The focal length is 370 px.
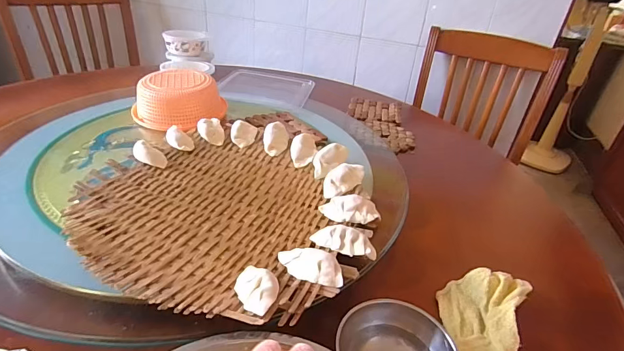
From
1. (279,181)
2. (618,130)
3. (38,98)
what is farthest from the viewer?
(618,130)

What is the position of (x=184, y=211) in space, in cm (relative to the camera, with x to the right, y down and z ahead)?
(-16.0, 4.5, 46.7)

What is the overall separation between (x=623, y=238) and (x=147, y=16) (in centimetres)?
245.2

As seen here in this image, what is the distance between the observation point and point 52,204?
18.73 inches

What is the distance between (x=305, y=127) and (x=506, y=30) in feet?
2.913

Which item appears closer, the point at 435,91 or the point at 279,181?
the point at 279,181

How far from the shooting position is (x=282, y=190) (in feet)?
1.756

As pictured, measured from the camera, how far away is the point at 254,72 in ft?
3.158

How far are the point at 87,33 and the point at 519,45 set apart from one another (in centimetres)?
150.8

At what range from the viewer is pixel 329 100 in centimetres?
100.9

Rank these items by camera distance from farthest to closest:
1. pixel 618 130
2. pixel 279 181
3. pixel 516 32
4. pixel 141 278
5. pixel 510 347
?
pixel 618 130 → pixel 516 32 → pixel 279 181 → pixel 510 347 → pixel 141 278

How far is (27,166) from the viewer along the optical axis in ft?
1.762

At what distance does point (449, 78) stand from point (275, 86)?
679 mm

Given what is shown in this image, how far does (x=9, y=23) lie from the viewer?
1.219m

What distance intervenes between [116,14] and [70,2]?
14.7 cm

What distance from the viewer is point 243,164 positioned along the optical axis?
58.1cm

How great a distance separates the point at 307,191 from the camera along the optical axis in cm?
53.9

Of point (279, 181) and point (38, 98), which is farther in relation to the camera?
point (38, 98)

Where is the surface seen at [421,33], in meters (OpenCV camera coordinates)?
(0.376, -0.485, 1.273)

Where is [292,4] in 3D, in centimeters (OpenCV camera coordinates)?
(-7.2, -61.9, 135.1)

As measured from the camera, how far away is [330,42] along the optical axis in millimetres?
1379

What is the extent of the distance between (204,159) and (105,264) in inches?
9.87

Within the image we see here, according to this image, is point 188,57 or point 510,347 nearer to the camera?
point 510,347
